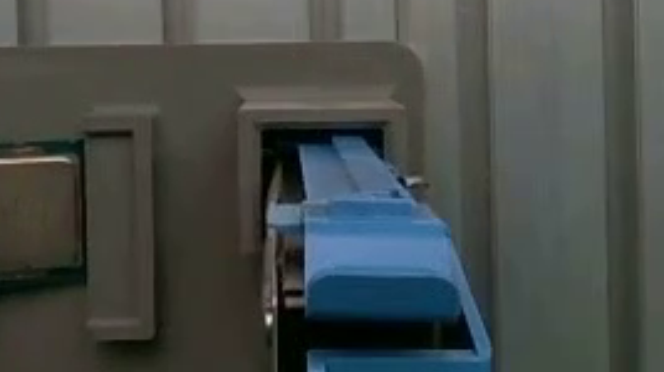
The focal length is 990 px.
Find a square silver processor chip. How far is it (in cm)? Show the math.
Pixel: (13, 194)
Opposite edges: (16, 150), (16, 276)
Span in the image = 276 - 150 = 126 px
Physical span: about 3.3 cm
Distance = focal length * physical span / span in the image = 990 * 3.3 / 126 = 25.9 cm
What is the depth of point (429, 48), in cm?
26.9
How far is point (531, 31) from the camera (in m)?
0.269
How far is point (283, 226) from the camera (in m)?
0.140
